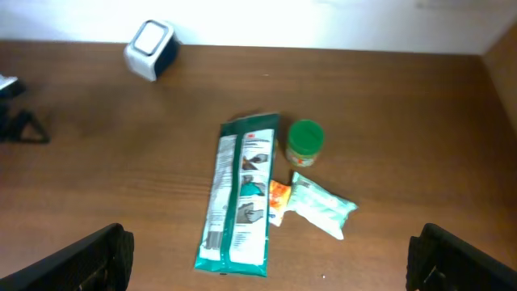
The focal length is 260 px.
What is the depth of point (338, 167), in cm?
54.9
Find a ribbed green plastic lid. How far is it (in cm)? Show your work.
Location: (305, 137)
Edge pixels: (287, 137), (324, 137)
Span in pixels = 324 - 287 = 37 px
Physical span ≈ 6.7 cm
Distance from the camera = focal length * physical span / span in pixels = 260 * 6.7 / 37 = 47.1 cm
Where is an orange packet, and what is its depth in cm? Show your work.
Location: (279, 190)
Edge pixels: (276, 226), (280, 184)
Span in pixels = sqrt((280 - 276)^2 + (226 - 184)^2) = 42 px
Physical span ≈ 7.7 cm
Distance from the camera = focal length * physical span / span in pixels = 260 * 7.7 / 42 = 47.7 cm
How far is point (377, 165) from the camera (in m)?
0.550
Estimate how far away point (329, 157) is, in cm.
56.0
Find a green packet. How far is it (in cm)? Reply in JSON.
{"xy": [232, 251], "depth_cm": 42.9}
